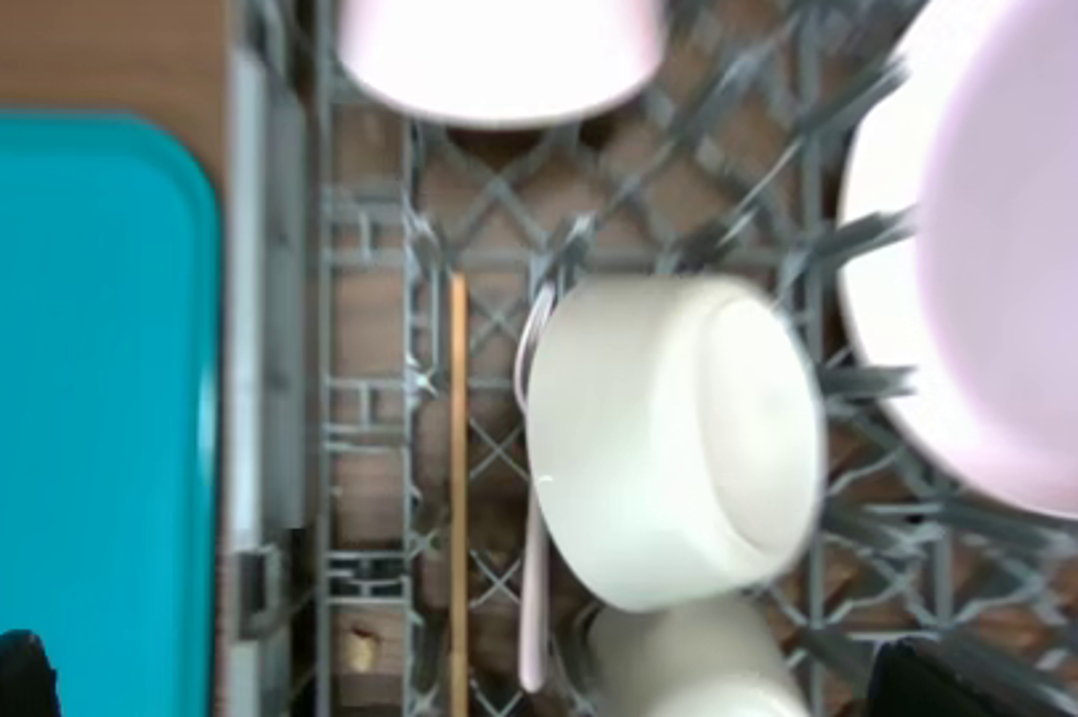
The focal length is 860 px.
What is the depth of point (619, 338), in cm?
26.0
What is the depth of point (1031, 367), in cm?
27.6
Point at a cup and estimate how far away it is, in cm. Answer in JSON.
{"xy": [673, 386], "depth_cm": 25.2}
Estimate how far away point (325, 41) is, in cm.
34.8
